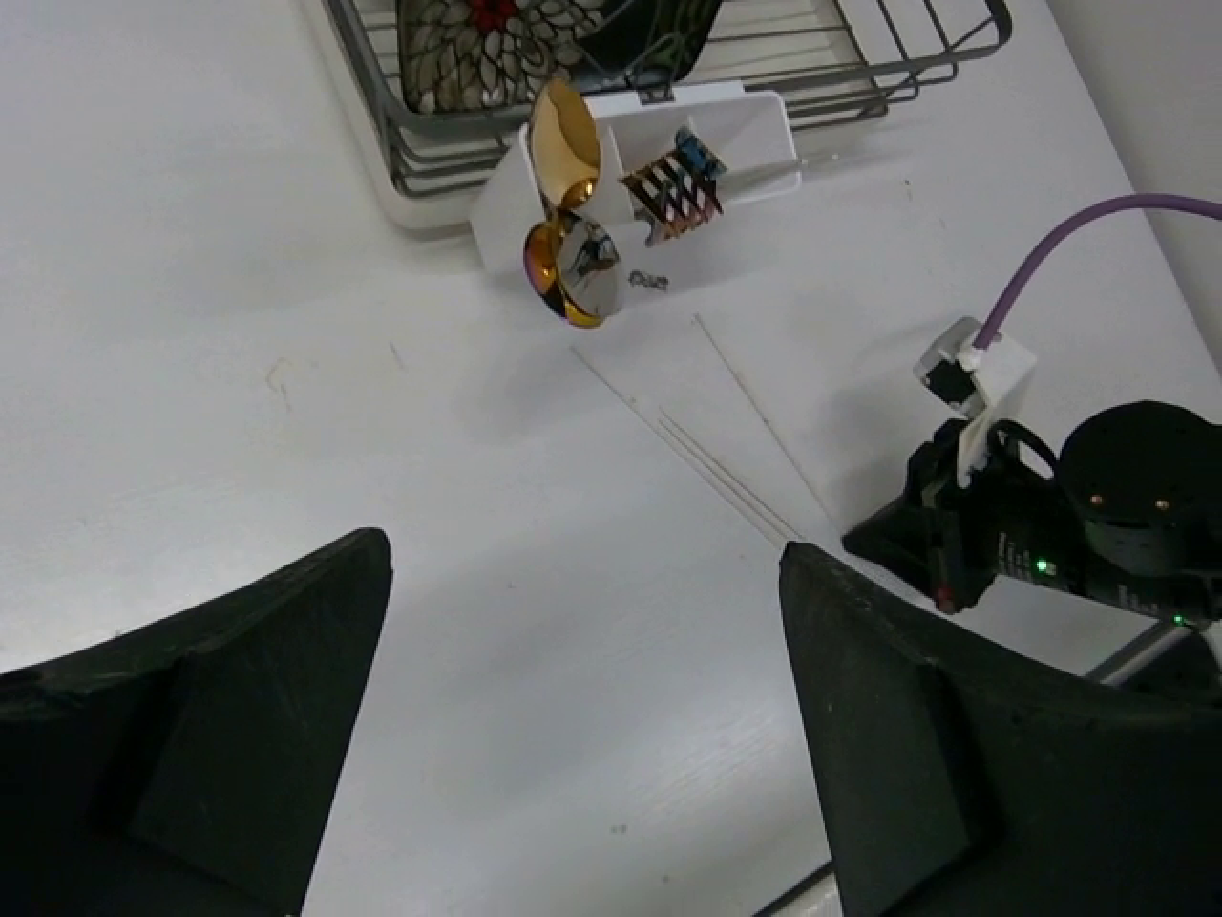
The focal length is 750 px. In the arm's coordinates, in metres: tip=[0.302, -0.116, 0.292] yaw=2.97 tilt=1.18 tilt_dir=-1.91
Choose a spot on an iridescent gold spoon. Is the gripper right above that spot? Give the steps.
Iridescent gold spoon: pixel (558, 161)
Going straight down, the gripper lands at: (411, 623)
Gap right in the image: about 0.014 m
Gap up in the image: about 0.144 m
Image right, in the arm's axes = (cos(yaw), sin(yaw)) = (cos(2.97), sin(2.97)) = (-0.985, 0.171)
Image up, in the arm's axes = (-sin(yaw), cos(yaw)) = (-0.171, -0.985)
Move = gap right * image right + gap up * image up = 0.014 * (-0.985, 0.171) + 0.144 * (-0.171, -0.985) = (-0.038, -0.139) m
New position = tip + move = (0.302, -0.116) + (-0.038, -0.139) = (0.264, -0.255) m
Distance to move = sqrt((-0.038)^2 + (-0.139)^2) = 0.144 m
Lined up (within 0.02 m)? 0.144 >= 0.02, so no
